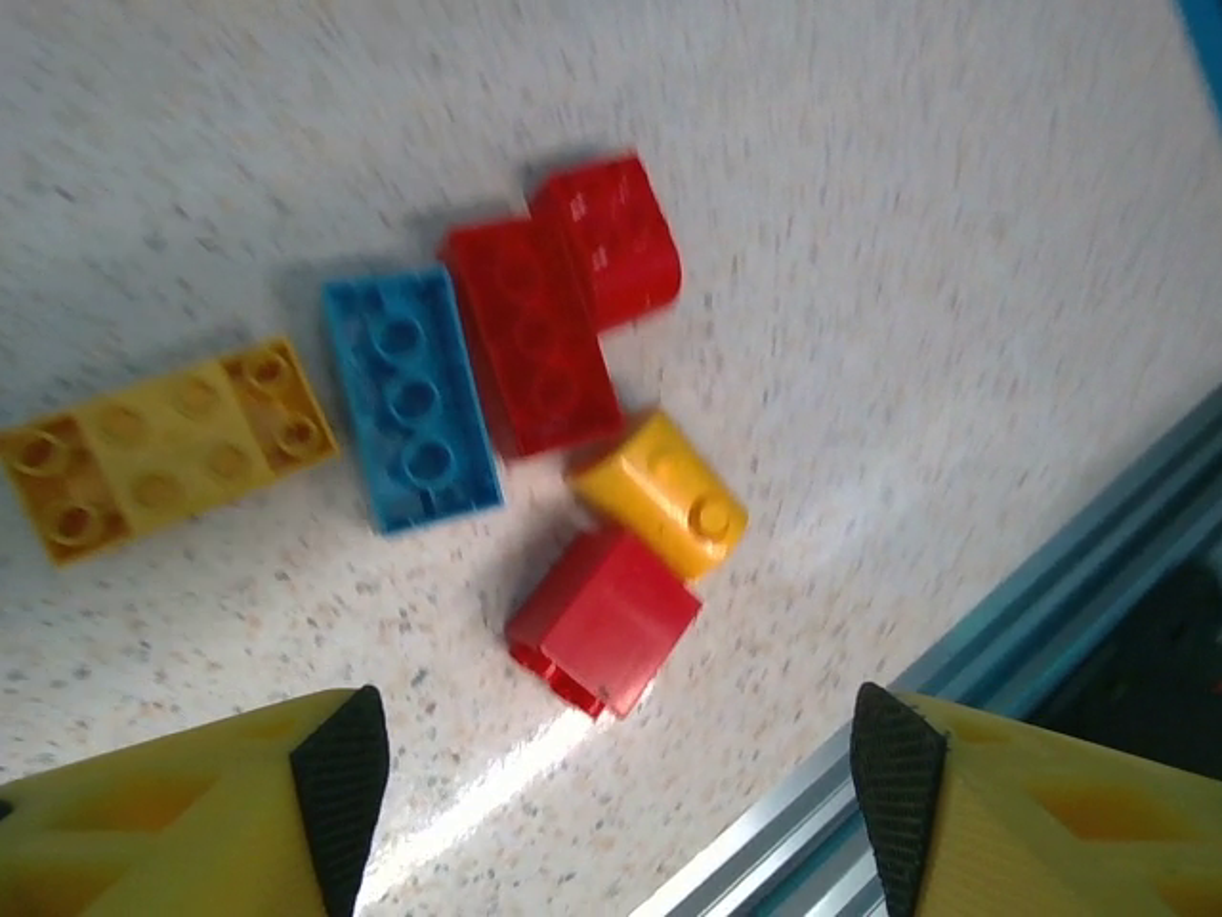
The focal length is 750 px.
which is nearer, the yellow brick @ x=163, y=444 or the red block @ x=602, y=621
yellow brick
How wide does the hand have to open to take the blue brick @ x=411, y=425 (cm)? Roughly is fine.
3
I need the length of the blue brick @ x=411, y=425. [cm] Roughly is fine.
6
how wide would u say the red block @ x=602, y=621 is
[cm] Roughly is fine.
4
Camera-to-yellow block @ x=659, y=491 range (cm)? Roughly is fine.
20
